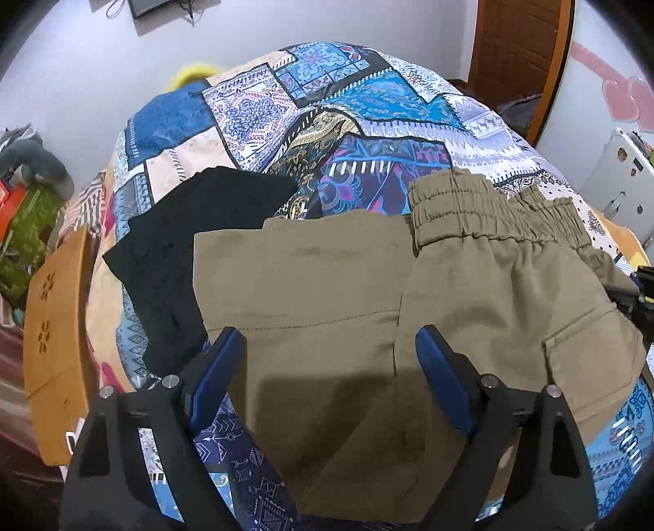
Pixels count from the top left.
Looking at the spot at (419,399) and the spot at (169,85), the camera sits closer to the spot at (419,399).
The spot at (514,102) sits 43.3 inches from the camera.
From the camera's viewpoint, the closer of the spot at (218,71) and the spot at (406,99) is the spot at (406,99).
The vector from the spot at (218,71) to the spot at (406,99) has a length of 41.9 inches.
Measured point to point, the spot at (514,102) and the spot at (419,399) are 78.2 inches apart.
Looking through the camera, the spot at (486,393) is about 2.4 inches away.
